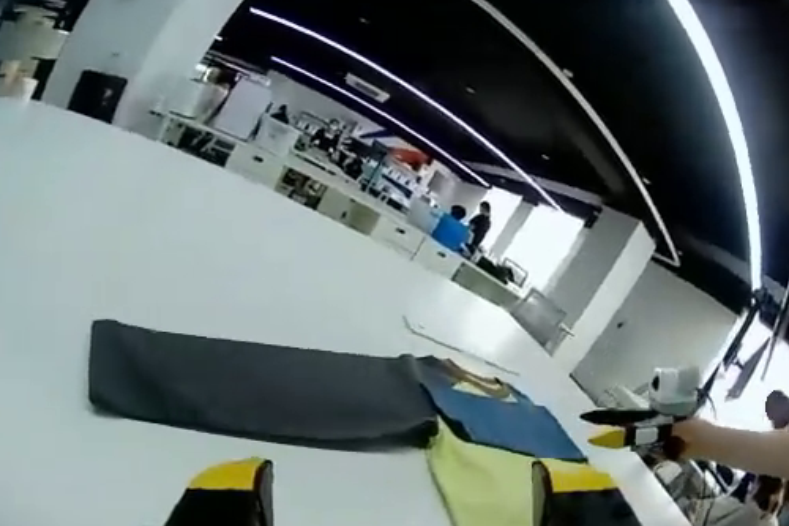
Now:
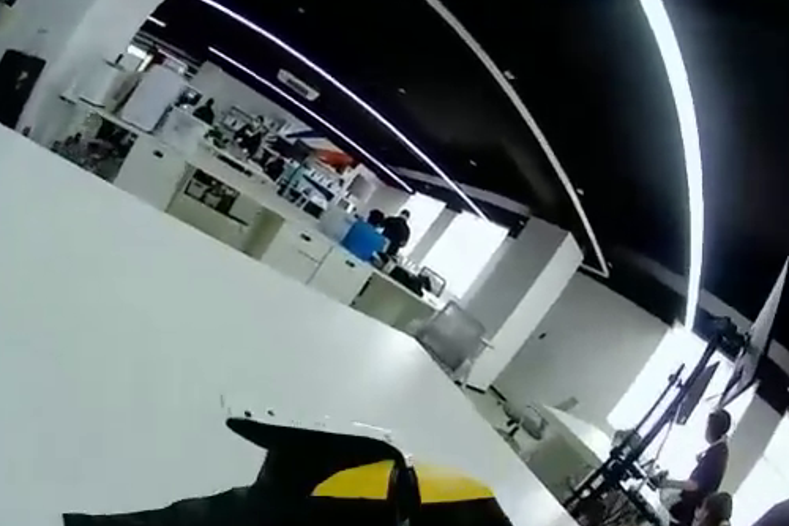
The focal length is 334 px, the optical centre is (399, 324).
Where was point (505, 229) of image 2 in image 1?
[581, 220]
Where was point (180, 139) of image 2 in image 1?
[276, 145]
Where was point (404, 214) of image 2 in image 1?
[484, 206]
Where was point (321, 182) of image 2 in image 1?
[398, 180]
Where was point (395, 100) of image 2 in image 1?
[463, 99]
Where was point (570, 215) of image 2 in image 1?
[639, 205]
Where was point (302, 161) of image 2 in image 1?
[380, 160]
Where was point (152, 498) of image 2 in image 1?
[387, 354]
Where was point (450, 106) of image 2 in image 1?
[518, 104]
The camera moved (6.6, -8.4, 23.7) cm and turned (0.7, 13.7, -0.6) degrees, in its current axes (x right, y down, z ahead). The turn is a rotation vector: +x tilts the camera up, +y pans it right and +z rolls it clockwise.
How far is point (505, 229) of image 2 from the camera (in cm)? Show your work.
Match in image 1: (581, 220)
Lens distortion: too large to triangulate
Depth ≈ 483.4 cm
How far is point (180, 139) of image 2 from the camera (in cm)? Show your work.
Match in image 1: (276, 145)
Lens distortion: too large to triangulate
Depth ≈ 136.4 cm
